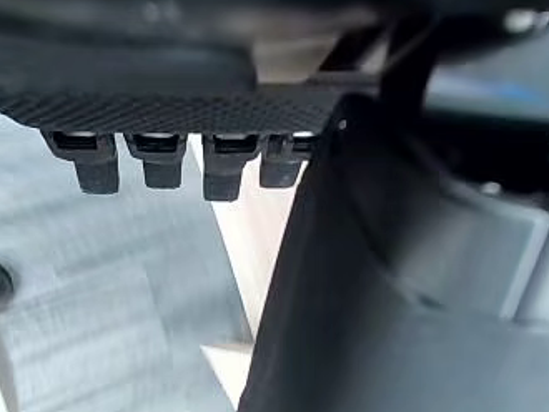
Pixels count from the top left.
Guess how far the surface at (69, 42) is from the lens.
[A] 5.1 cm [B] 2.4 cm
[A]

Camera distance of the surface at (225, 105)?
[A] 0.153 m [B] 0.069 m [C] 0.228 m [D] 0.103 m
[B]

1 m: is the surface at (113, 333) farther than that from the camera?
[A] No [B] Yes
[A]

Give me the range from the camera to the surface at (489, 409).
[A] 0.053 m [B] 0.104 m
[A]

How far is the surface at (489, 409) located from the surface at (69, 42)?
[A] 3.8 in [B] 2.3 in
[B]

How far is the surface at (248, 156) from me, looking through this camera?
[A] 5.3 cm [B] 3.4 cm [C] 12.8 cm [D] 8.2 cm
[C]

